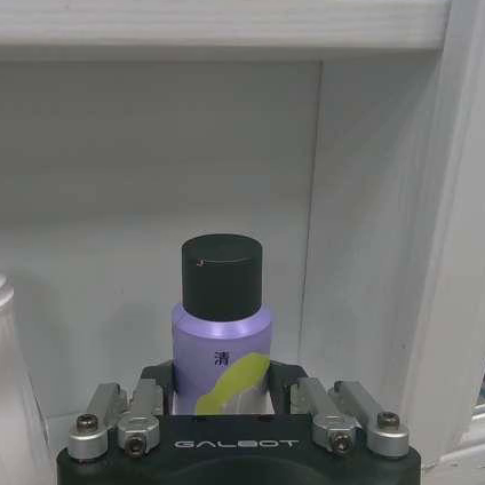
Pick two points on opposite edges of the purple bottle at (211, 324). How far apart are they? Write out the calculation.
Physical span ≈ 4.1 cm
Endpoints: (173, 324), (271, 324)
Span in pixels = 271 − 173 = 98 px
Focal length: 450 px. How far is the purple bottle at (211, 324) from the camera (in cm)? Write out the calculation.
Distance = focal length × physical span ÷ span in pixels = 450 × 4.1 ÷ 98 = 18.8 cm
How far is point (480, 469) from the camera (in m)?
0.24
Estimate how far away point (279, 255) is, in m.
0.29
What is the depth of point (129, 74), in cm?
22.4
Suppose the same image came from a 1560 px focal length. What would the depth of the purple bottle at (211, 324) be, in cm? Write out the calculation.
Distance = focal length × physical span ÷ span in pixels = 1560 × 4.1 ÷ 98 = 65.3 cm
